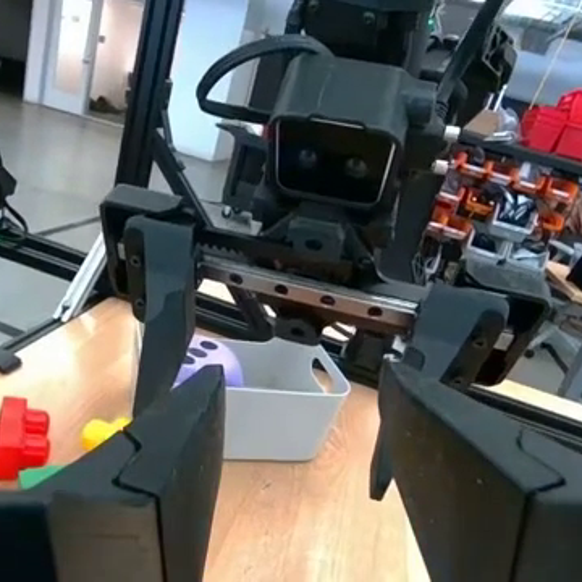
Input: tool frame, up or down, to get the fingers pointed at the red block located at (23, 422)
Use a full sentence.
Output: In the gripper's frame, pointing straight at the red block located at (23, 422) requires the gripper to move down.
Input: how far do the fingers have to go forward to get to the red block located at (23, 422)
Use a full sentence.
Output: The along-axis distance from the fingertips to the red block located at (23, 422) works out to 250 millimeters.
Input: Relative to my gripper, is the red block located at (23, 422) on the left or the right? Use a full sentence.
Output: Measured against the claw, the red block located at (23, 422) lies left.
